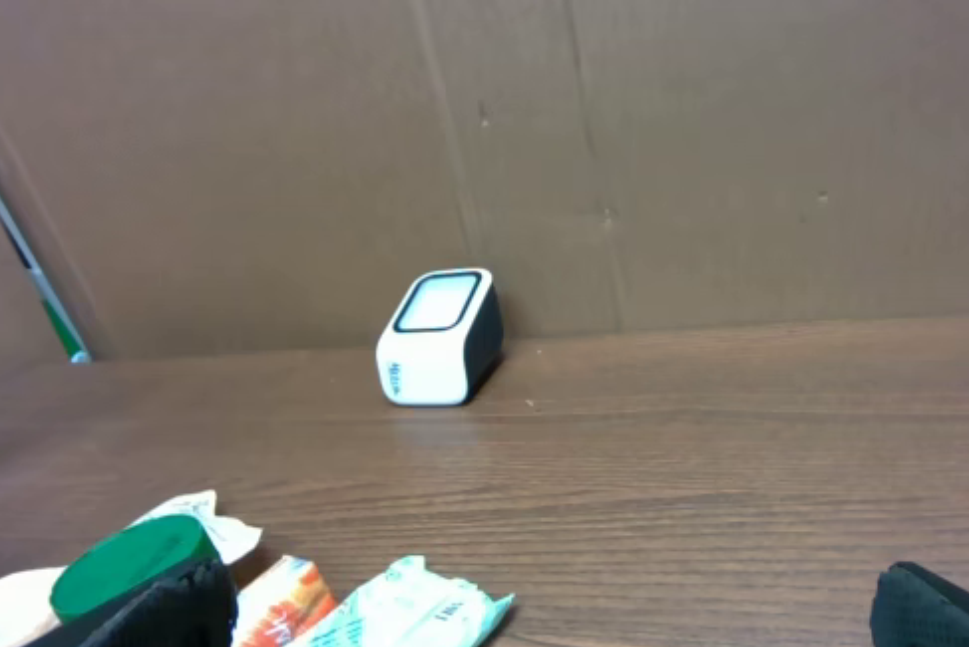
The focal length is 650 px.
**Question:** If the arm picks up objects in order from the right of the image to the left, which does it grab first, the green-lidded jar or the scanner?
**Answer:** The scanner.

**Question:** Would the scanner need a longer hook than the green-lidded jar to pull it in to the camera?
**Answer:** Yes.

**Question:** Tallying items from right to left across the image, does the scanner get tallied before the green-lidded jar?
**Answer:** Yes.

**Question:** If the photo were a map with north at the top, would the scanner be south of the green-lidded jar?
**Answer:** No.

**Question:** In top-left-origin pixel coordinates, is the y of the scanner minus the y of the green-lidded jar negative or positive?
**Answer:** Negative.

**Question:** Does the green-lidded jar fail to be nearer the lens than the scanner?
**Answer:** No.

